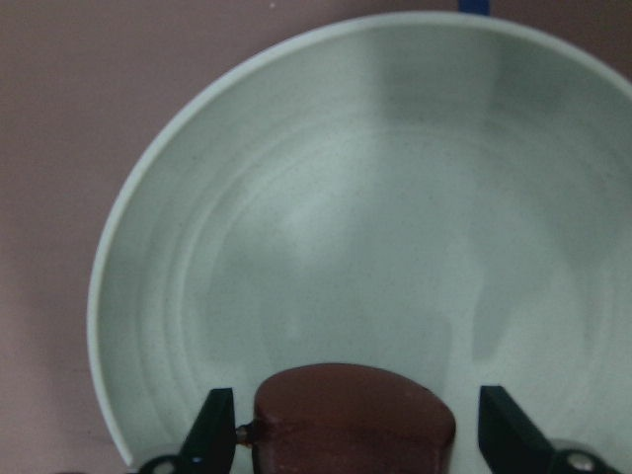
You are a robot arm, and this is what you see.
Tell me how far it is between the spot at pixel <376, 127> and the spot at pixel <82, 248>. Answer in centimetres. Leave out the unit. 11.1
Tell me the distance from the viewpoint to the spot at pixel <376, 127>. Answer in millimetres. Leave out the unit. 148
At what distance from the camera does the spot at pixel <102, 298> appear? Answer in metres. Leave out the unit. 0.139
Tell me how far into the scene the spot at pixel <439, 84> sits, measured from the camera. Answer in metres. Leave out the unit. 0.139
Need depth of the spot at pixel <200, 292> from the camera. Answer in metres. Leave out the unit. 0.160
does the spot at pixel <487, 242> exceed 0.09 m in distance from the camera Yep.
